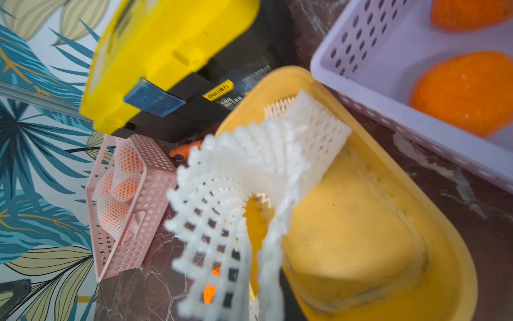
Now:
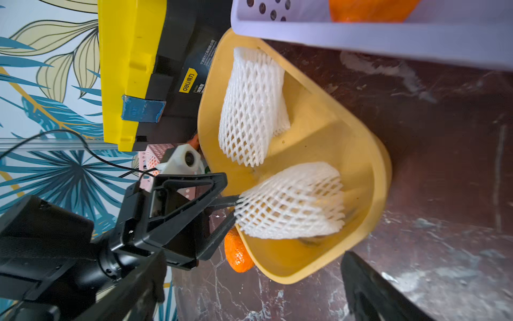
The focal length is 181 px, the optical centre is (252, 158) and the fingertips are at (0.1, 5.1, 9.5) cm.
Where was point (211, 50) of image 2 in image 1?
[260, 73]
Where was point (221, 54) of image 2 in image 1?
[270, 82]
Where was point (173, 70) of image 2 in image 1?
[212, 75]
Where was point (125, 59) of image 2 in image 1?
[170, 45]
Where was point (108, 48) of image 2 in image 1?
[157, 26]
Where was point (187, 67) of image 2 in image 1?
[227, 78]
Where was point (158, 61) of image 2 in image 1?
[207, 63]
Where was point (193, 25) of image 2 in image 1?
[264, 48]
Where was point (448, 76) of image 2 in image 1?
[502, 200]
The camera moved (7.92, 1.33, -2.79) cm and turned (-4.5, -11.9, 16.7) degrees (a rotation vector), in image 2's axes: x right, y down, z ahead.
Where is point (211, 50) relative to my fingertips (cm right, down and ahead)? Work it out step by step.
In image 1: (260, 73)
Lens distortion: small
With the camera's turn undone = (260, 73) rotated by (4.5, 11.9, -16.7) degrees = (270, 49)
Parallax in x = 270 - 211 = 59 px
Pixels from centre = 270 - 252 = 18 px
Depth = (focal length * move right - pixels from centre * move ahead) / parallax = (181 * 7.92 - 18 * (-2.79)) / 59 = (1433.52 - (-50.22)) / 59 = 1483.74 / 59 = 25.1 cm
Right of the camera: about -5.7 cm
Down from the camera: about -13.9 cm
Offset = (right, down, depth) - fingertips = (-5.7, -13.9, 25.1) - (0.1, 5.1, 9.5) = (-5.8, -19.0, 15.6) cm
If I closed now, would that point be between the fingertips? no
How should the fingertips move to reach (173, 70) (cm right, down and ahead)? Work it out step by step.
In image 1: (212, 75)
Lens distortion: small
With the camera's turn undone = (212, 75) rotated by (4.5, 11.9, -16.7) degrees = (225, 71)
Parallax in x = 225 - 173 = 52 px
Pixels from centre = 225 - 252 = -27 px
Depth = (focal length * move right - pixels from centre * move ahead) / parallax = (181 * 7.92 - (-27) * (-2.79)) / 52 = (1433.52 - 75.33) / 52 = 1358.19 / 52 = 26.1 cm
Right of the camera: about -11.4 cm
Down from the camera: about -11.8 cm
Offset = (right, down, depth) - fingertips = (-11.4, -11.8, 26.1) - (0.1, 5.1, 9.5) = (-11.5, -16.9, 16.6) cm
If I closed now, would that point be between the fingertips? no
